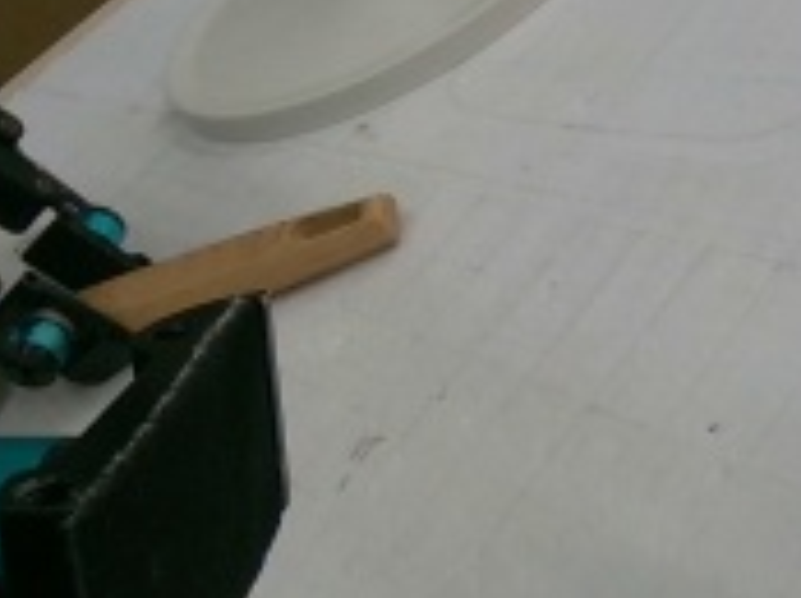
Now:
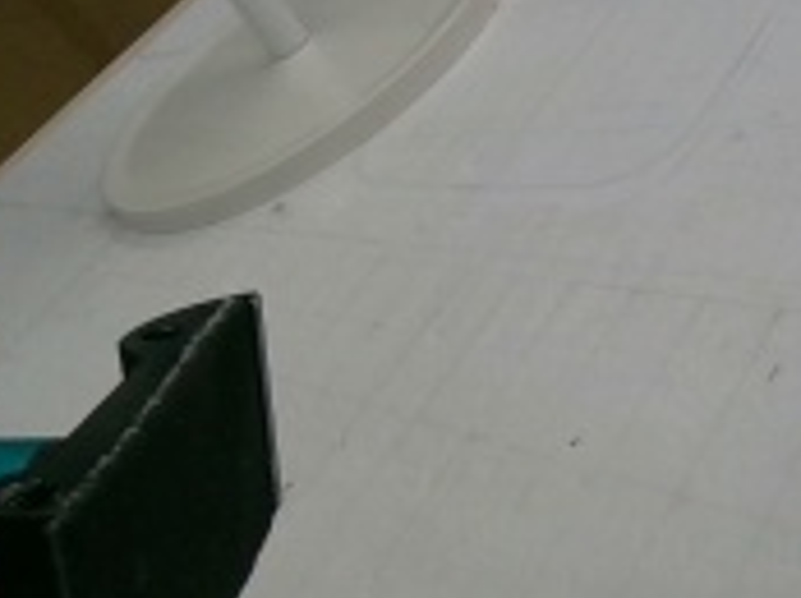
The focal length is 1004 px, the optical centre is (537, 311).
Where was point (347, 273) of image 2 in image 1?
[442, 208]
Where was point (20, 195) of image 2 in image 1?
[73, 85]
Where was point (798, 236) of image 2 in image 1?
out of view
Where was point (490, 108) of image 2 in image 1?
[604, 41]
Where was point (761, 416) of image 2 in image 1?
out of view
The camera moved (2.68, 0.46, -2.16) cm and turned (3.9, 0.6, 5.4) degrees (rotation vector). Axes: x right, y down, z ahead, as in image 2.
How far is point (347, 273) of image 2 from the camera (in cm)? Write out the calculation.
Same point in image 1: (442, 208)
Lens distortion: small
Corrected for the turn = (442, 208) rotated by (-3.9, -0.6, -5.4) degrees = (426, 286)
Shift in x = 426 - 347 = 79 px
Pixels from centre = 426 - 537 = -111 px
Depth = (focal length * move right - pixels from centre * move ahead) / shift = (1004 * 2.68 - (-111) * (-2.16)) / 79 = (2690.72 - 239.76) / 79 = 2450.96 / 79 = 31.0 cm
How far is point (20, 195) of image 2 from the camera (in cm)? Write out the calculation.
Same point in image 1: (73, 85)
Lens distortion: small
Corrected for the turn = (73, 85) rotated by (-3.9, -0.6, -5.4) degrees = (50, 199)
Shift in x = 50 - 20 = 30 px
Pixels from centre = 50 - 537 = -487 px
Depth = (focal length * move right - pixels from centre * move ahead) / shift = (1004 * 2.68 - (-487) * (-2.16)) / 30 = (2690.72 - 1051.92) / 30 = 1638.8 / 30 = 54.6 cm
